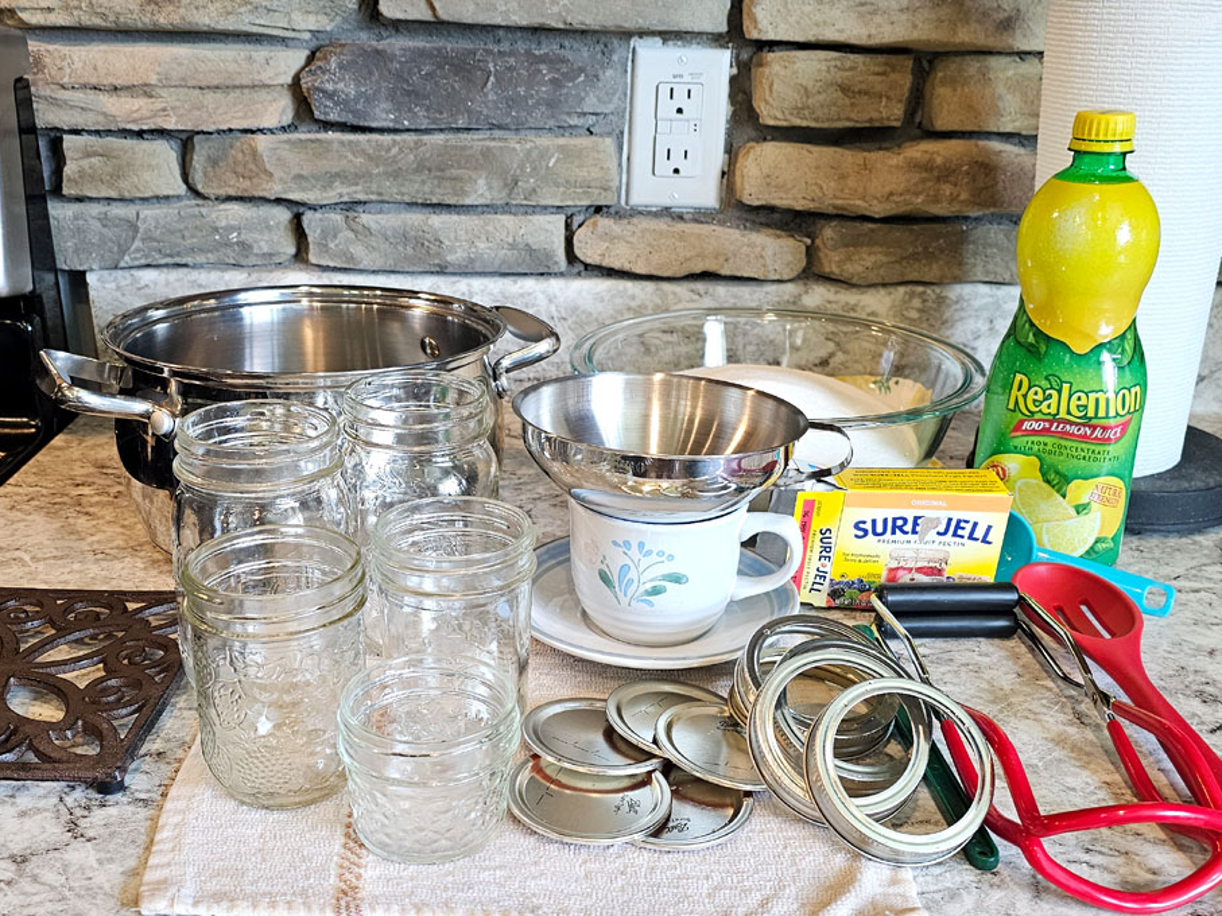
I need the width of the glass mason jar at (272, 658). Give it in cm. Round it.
8 centimetres.
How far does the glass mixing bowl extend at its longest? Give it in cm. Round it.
25 centimetres.
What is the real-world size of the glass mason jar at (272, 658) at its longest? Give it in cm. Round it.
12 centimetres.
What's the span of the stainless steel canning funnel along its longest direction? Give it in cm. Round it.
16 centimetres.
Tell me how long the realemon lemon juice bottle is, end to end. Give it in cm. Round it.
23 centimetres.
